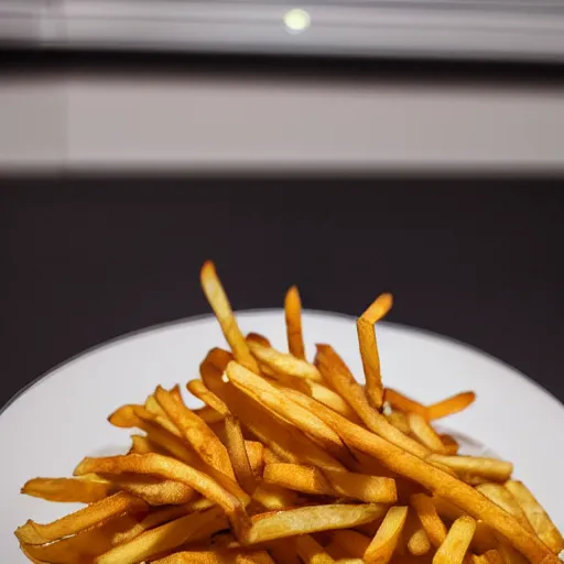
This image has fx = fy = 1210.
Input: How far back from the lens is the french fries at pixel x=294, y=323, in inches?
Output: 22.1
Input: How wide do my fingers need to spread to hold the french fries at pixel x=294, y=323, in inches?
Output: 0.3
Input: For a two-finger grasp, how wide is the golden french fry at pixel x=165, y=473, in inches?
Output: 0.3
